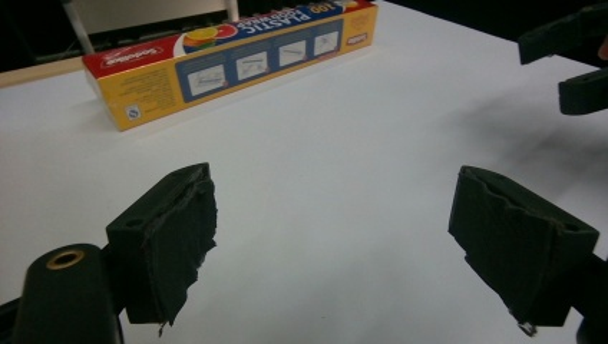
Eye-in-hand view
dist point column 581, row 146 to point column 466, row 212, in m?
0.286
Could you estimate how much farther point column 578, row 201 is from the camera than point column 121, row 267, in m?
0.168
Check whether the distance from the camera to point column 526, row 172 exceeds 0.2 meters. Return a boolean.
True
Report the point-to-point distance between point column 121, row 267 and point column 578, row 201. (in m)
0.299
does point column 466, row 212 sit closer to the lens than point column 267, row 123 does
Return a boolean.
True
